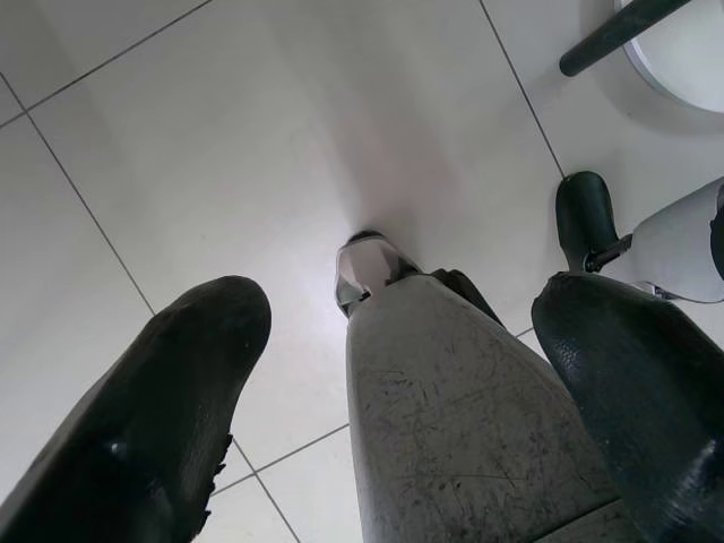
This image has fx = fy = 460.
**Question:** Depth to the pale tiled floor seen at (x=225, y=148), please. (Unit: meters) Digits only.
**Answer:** 0.597

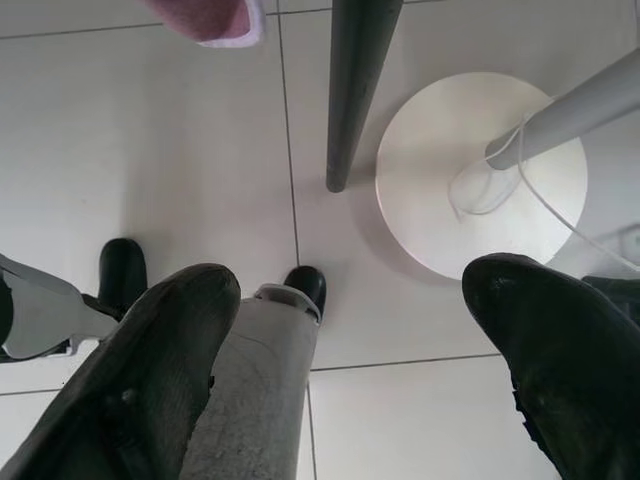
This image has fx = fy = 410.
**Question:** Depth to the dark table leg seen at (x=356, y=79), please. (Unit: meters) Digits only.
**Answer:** 0.199

